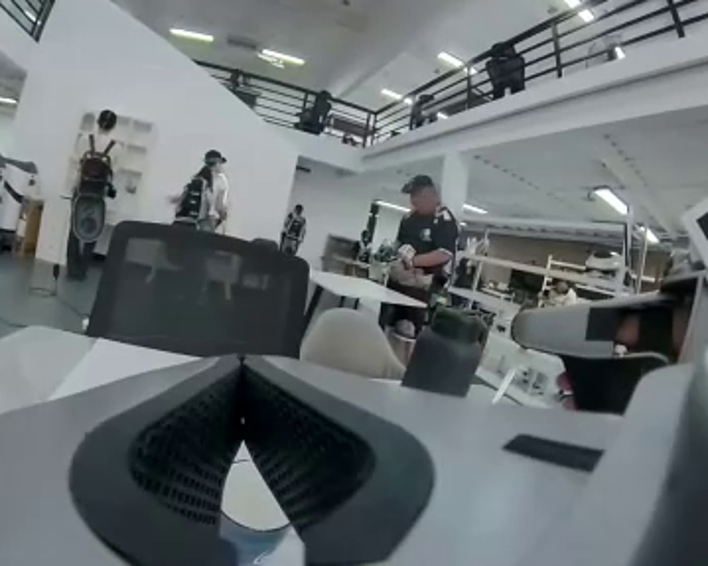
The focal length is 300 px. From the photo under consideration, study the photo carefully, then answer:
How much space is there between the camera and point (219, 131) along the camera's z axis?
290.2 centimetres

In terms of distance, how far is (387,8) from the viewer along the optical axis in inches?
170.83

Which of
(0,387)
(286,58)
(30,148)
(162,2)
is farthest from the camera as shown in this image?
(286,58)

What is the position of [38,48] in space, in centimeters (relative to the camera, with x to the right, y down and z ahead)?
(-358.1, -275.0, 145.1)

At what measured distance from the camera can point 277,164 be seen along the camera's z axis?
132.48 inches

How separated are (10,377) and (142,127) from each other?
338.9 cm

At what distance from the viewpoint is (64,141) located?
1.983 meters

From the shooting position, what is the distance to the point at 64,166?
2.057m

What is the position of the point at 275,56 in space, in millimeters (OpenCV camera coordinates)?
(-1457, -5144, 5404)

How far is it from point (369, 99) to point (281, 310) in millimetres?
6870

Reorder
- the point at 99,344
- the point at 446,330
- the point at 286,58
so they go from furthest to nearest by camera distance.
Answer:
1. the point at 286,58
2. the point at 446,330
3. the point at 99,344

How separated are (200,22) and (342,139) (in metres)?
4.222

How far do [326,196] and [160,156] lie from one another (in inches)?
131.88

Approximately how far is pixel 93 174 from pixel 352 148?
165.32 inches

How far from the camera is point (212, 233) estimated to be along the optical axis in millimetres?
612

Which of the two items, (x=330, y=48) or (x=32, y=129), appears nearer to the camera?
(x=32, y=129)

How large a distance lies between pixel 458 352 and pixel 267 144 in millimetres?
3410

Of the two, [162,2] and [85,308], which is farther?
[162,2]

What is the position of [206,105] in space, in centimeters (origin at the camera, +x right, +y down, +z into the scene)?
(-161.7, -206.4, 274.3)

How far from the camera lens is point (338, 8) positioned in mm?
4320

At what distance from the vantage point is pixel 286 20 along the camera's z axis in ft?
14.823

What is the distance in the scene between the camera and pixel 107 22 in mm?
1822

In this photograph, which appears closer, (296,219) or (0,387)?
(0,387)
